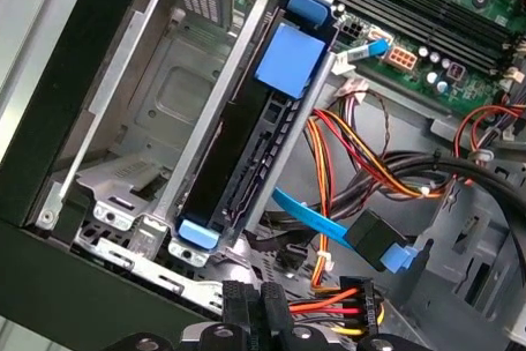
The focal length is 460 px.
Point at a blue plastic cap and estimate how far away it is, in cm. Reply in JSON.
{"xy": [202, 237], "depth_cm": 19.1}
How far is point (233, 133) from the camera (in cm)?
20.0
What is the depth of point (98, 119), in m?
0.186
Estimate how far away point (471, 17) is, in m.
0.330
